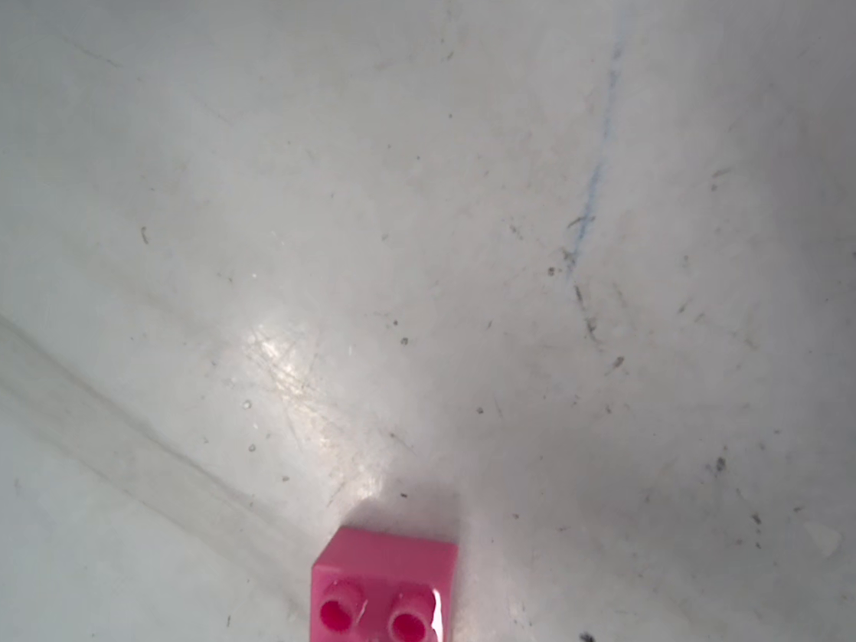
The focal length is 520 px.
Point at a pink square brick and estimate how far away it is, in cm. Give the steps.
Location: (380, 576)
Opposite edges: (311, 612), (449, 634)
Apparent span = √((449 − 311)² + (634 − 612)²) = 140 px
True span ≈ 3.1 cm
Distance from the camera = focal length × true span / apparent span = 520 × 3.1 / 140 = 11.5 cm
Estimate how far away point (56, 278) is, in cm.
13.1
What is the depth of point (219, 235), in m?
0.123
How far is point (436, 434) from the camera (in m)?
0.125
